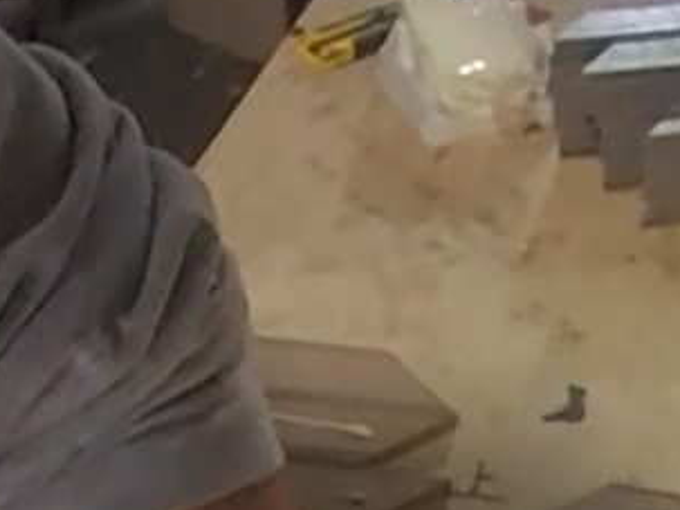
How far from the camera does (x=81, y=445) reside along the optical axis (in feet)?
0.97

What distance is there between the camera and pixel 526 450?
0.70 m

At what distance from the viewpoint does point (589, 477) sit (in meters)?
0.68

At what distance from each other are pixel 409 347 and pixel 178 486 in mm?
478

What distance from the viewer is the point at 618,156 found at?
34.01 inches

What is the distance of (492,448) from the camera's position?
69.9 cm

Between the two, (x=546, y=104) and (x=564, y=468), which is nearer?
(x=564, y=468)

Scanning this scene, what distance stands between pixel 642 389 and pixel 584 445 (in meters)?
0.07

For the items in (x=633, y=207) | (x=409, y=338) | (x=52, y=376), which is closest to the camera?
(x=52, y=376)

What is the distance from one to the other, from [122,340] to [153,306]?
0.036 ft

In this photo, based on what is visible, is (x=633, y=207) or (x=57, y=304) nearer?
(x=57, y=304)

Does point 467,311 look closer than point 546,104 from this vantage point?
Yes

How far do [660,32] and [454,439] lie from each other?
12.97 inches

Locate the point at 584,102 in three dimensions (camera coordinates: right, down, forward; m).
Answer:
(0.155, -0.097, 0.872)

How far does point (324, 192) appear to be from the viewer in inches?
36.41

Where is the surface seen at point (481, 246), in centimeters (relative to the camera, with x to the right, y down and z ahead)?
(8.6, -0.5, 84.1)

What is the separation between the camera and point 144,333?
0.29 meters

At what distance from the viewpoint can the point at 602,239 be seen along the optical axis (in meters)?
0.85

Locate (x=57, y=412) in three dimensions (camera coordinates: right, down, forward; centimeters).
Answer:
(-5.7, 3.2, 28.6)

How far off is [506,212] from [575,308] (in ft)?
0.28

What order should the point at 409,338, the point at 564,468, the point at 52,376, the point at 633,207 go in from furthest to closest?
1. the point at 633,207
2. the point at 409,338
3. the point at 564,468
4. the point at 52,376

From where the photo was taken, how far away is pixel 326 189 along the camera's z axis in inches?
36.39
